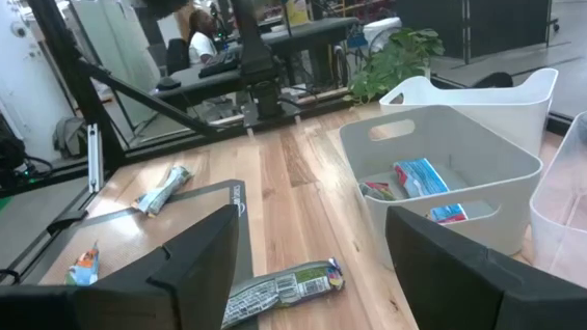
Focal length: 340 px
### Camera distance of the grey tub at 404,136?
44.5 centimetres

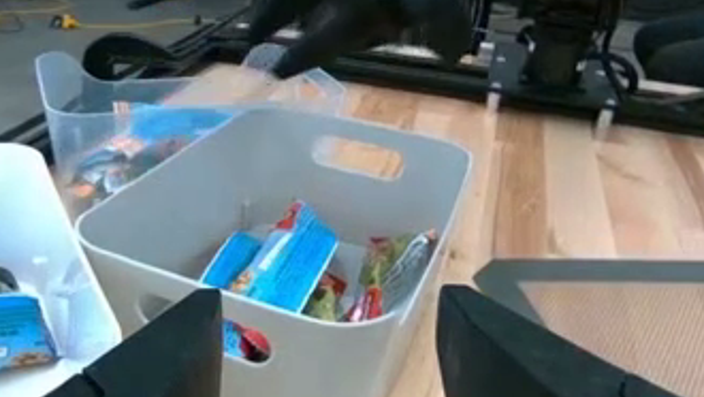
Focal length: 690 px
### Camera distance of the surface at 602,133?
68.8 centimetres

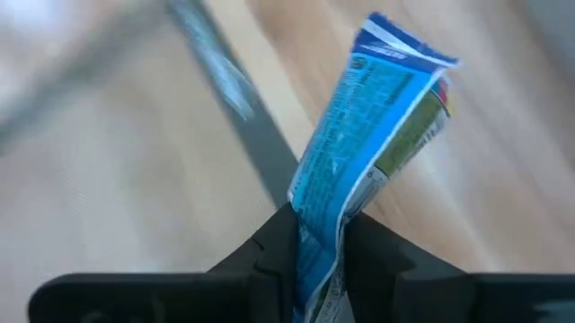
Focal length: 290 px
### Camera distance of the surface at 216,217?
17.7 centimetres

